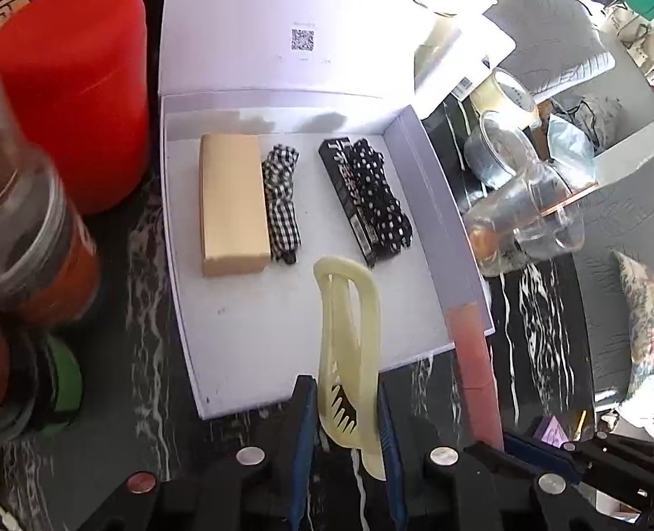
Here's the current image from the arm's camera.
### What's farther from the viewpoint: the point at (477, 260) or the point at (153, 317)?
point at (477, 260)

### What's farther from the viewpoint: the point at (163, 414) or the point at (621, 192)?
point at (621, 192)

### What's farther from the viewpoint: the point at (457, 191) or the point at (73, 122)?
point at (457, 191)

### Work out how far the point at (359, 186) is from the camera's viewpoint. [centimetres] Round it. Leave out the unit.
29

### Let me check the distance from the point at (359, 186) to the point at (163, 414). [centimetres] Round it. Leave out the unit.
23

### Report the point-to-point distance between the point at (73, 122) and the point at (457, 191). [centimetres] Round it. Leave out the unit.
36

